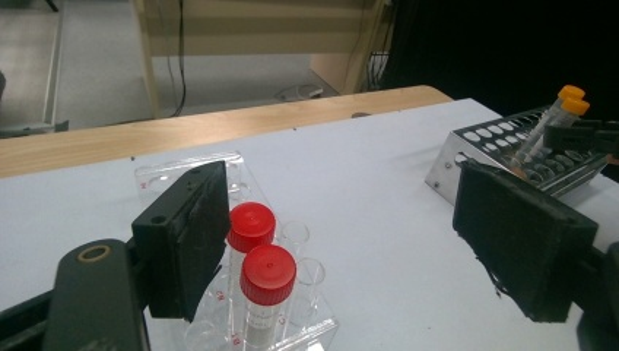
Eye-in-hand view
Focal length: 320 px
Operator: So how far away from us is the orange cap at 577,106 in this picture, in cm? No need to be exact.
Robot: Maybe 31 cm.
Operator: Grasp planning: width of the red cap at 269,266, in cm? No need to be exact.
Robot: Somewhere near 2 cm.
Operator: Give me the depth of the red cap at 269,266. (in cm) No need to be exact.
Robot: 12 cm from the camera.
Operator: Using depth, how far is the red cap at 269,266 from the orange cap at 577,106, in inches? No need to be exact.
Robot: ~14 in
